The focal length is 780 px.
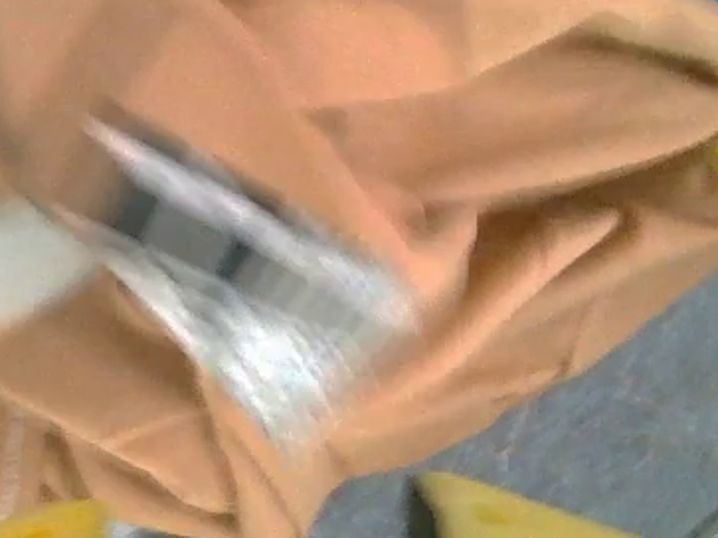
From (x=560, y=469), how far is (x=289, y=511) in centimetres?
25.5

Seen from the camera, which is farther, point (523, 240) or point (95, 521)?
point (523, 240)

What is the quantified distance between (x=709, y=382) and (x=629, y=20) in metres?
0.473

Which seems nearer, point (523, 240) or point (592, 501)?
point (523, 240)

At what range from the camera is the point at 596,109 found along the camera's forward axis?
213 mm

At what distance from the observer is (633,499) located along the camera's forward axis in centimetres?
54.3

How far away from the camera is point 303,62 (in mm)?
168

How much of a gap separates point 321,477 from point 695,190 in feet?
0.495

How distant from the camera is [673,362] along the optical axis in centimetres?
56.7

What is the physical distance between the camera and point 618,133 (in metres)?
0.217

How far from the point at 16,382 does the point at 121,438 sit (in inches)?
1.39

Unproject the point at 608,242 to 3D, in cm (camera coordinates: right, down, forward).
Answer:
(7.0, -0.8, 23.4)

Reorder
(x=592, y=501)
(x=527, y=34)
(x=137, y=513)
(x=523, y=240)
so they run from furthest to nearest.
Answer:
(x=592, y=501), (x=137, y=513), (x=523, y=240), (x=527, y=34)

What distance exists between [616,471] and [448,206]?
37.8 centimetres

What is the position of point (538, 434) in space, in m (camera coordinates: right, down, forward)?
(0.099, 0.092, 0.461)

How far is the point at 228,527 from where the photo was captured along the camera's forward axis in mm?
267

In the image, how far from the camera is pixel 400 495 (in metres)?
0.385

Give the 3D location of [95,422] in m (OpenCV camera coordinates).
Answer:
(-0.076, 0.045, 0.219)

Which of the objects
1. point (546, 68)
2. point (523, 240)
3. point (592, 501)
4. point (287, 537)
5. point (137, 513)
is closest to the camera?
point (546, 68)

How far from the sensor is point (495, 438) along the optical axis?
0.433 m

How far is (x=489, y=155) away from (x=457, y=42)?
0.118 ft

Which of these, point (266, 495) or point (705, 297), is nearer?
point (266, 495)

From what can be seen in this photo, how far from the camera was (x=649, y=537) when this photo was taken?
0.563 metres
